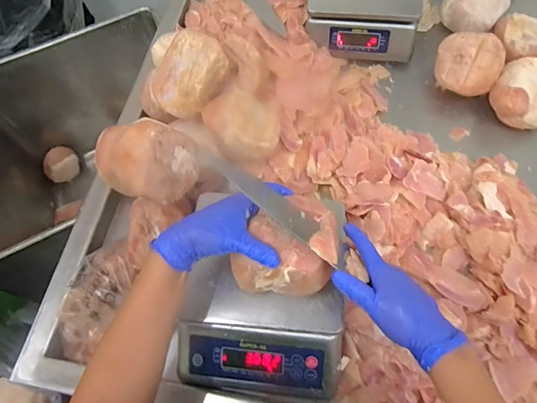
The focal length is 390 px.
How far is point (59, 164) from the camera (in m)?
1.421
